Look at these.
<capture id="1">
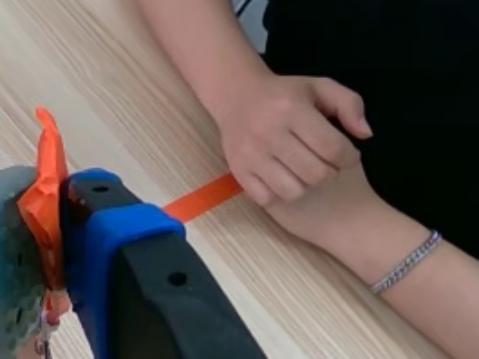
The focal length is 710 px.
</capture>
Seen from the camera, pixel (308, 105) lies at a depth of 52.4 centimetres.
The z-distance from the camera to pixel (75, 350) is 43.7 centimetres.
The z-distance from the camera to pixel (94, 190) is 11.5 centimetres.
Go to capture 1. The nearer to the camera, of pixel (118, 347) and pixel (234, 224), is pixel (118, 347).
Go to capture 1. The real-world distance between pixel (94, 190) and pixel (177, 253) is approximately 2.5 centimetres.
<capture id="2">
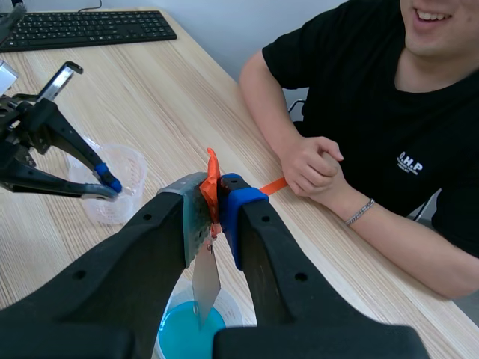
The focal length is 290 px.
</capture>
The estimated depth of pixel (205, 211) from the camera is 12.3 centimetres.
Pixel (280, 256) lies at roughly 7.3 centimetres from the camera.
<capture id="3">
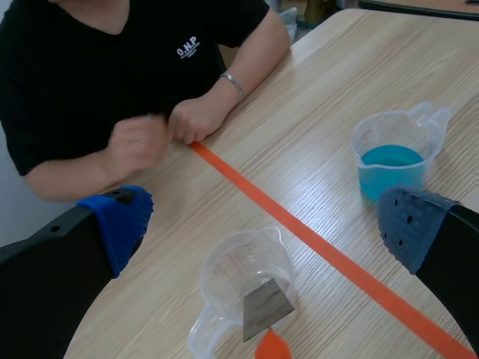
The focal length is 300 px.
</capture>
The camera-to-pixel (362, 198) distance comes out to 38.9 centimetres.
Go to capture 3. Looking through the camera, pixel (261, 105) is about 57.9 centimetres away.
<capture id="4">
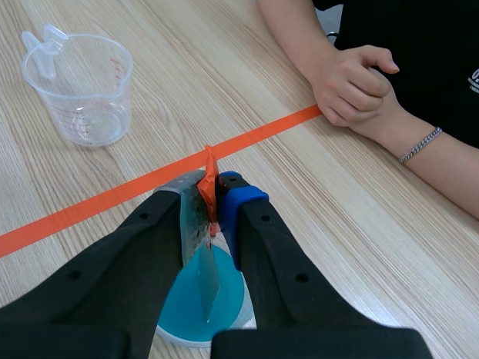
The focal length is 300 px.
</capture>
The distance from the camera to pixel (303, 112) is 43.8 centimetres.
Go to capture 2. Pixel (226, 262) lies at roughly 43.6 centimetres from the camera.
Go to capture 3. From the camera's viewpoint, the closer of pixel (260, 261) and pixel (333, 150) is pixel (260, 261).
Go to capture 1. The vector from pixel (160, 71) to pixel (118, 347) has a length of 54.0 centimetres.
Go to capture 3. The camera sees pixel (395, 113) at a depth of 35.0 centimetres.
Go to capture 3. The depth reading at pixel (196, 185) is 49.6 centimetres.
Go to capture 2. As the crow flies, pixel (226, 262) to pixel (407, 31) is 43.0 centimetres.
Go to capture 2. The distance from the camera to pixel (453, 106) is 46.4 centimetres.
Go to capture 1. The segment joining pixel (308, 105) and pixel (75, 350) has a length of 23.8 centimetres.
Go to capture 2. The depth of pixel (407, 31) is 42.1 centimetres.
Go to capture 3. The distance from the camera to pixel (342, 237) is 36.5 centimetres.
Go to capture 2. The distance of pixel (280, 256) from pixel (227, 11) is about 90.0 centimetres.
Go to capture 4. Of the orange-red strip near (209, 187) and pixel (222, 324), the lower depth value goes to the orange-red strip near (209, 187).
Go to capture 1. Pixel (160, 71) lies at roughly 62.8 centimetres from the camera.
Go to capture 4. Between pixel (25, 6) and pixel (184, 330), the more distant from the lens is pixel (25, 6).
